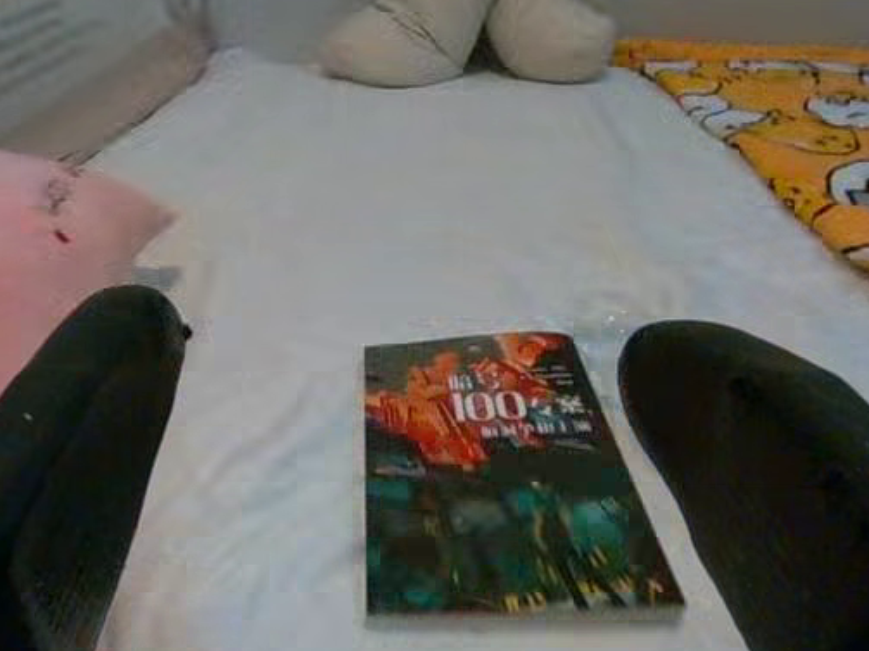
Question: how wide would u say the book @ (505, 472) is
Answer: 14.6 centimetres

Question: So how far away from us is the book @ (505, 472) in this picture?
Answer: 39.6 centimetres

